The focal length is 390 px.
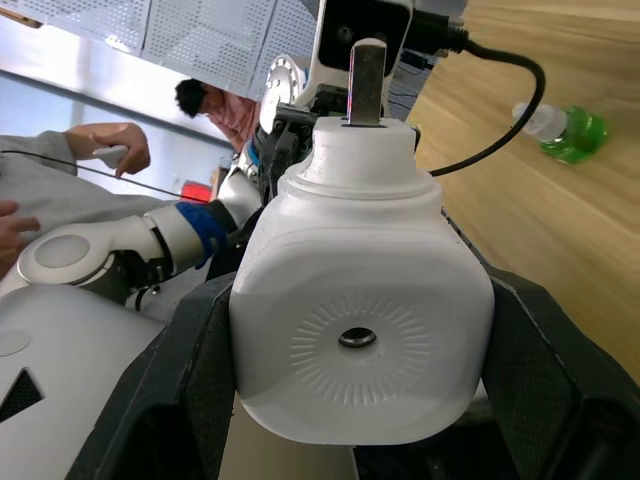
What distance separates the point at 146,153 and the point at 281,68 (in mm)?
652

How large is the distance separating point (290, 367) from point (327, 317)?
0.60 inches

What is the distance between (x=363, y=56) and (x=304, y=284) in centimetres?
4.8

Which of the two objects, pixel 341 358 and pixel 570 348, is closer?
pixel 570 348

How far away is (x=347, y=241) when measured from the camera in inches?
2.91

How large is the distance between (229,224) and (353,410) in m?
0.312

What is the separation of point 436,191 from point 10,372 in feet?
0.873

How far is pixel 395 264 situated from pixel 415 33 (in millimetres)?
178

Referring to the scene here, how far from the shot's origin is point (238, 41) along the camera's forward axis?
1398 mm

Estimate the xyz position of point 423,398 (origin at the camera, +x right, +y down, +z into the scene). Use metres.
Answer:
(0.023, 0.036, 0.089)

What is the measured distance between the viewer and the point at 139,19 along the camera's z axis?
4.314 feet

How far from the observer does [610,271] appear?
11.77 inches

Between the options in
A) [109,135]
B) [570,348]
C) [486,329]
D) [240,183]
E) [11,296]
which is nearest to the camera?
[570,348]

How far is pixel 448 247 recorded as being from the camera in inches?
2.97

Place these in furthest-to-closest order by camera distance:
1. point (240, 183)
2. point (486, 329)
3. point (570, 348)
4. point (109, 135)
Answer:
point (109, 135) > point (240, 183) > point (486, 329) > point (570, 348)

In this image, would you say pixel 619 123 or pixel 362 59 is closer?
pixel 362 59

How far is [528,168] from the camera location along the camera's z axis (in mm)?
395

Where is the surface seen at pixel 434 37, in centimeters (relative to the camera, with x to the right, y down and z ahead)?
(6.1, -11.0, 20.9)

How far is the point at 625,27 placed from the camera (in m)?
0.333

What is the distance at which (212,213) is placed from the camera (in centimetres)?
37.7

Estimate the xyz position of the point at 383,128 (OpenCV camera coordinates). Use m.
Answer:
(0.012, -0.022, 0.077)

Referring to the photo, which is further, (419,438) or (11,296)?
(11,296)

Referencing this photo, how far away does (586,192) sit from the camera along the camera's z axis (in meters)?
0.332
